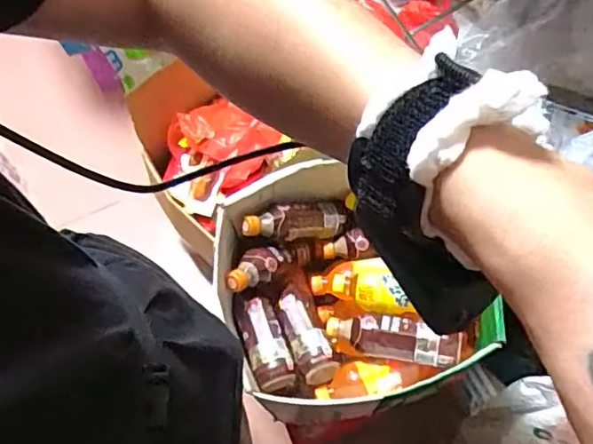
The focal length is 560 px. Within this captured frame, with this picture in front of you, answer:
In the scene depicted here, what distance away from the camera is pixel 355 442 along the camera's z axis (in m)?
1.377

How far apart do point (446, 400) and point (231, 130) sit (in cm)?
79.7

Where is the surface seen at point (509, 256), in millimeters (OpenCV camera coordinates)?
(62, 10, 162)

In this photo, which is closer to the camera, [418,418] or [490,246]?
[490,246]

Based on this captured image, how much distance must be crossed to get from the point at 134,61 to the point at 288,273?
0.696m

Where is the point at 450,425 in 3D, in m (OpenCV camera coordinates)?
(0.356, 0.471, 1.290)

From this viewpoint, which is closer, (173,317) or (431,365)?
(173,317)

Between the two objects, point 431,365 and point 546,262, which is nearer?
point 546,262

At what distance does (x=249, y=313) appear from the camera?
0.843m

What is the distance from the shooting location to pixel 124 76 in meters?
1.306

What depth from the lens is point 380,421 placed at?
1.373 m

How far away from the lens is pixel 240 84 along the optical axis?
0.257m

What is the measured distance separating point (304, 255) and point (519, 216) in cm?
79.2

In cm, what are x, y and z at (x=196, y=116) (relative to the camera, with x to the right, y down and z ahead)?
(-22.2, -23.4, 124.2)

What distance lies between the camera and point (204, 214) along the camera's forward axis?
4.151 feet

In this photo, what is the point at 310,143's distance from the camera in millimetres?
257

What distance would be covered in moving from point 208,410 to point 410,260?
362mm

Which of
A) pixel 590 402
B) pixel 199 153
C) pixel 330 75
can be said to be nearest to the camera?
pixel 590 402

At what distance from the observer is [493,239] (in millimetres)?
165

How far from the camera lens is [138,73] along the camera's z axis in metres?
1.291

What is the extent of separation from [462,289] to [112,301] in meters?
0.309

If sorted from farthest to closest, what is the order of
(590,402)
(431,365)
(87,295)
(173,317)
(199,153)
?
(199,153)
(431,365)
(173,317)
(87,295)
(590,402)

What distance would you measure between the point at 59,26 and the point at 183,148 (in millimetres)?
1027
